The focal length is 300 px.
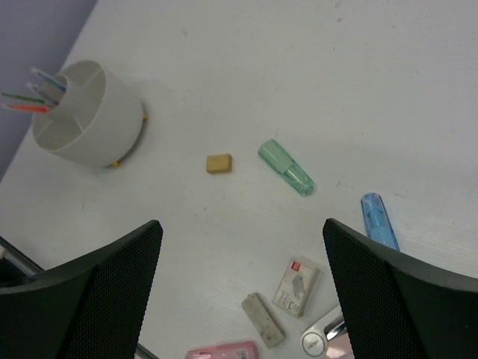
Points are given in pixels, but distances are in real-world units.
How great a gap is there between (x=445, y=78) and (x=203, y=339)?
0.40 m

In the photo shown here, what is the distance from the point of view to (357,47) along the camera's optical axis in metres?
0.37

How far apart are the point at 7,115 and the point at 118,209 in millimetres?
400

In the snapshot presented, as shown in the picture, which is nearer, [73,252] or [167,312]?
[167,312]

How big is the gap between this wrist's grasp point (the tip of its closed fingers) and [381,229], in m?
0.20

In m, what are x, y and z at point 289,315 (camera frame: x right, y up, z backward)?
(0.048, -0.138, -0.308)

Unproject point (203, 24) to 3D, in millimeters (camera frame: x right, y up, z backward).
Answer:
(-72, 271, -498)

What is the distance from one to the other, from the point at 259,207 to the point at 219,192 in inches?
2.41

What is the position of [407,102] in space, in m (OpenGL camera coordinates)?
(0.183, 0.092, -0.327)

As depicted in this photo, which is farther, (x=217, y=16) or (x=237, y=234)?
(x=217, y=16)

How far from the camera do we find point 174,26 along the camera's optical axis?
0.53 meters

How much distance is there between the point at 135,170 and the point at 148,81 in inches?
6.51

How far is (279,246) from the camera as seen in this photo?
1.097 ft

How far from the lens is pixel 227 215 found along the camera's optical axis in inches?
14.65

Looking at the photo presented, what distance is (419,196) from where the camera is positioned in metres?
0.29

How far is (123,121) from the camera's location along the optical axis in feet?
1.38

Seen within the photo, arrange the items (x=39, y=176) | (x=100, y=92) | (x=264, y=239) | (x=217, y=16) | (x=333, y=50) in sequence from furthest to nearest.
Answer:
(x=39, y=176) > (x=217, y=16) > (x=100, y=92) > (x=333, y=50) > (x=264, y=239)

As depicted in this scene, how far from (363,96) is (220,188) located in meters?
0.21

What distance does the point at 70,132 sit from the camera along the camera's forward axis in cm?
42.5

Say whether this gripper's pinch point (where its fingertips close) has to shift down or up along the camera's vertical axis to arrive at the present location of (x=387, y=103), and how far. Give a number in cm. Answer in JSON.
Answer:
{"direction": "up", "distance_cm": 11.1}

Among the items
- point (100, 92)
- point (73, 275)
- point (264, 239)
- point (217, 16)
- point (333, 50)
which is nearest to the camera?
point (73, 275)

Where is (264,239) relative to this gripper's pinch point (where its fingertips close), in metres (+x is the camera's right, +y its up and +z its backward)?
(0.025, -0.047, -0.194)

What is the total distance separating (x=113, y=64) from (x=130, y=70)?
57 mm

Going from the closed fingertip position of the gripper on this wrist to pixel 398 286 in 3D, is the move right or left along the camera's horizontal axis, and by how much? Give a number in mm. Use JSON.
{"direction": "right", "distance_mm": 42}

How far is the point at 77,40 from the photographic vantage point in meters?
0.65

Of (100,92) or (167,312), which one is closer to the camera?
(167,312)

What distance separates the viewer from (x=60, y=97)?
0.41 metres
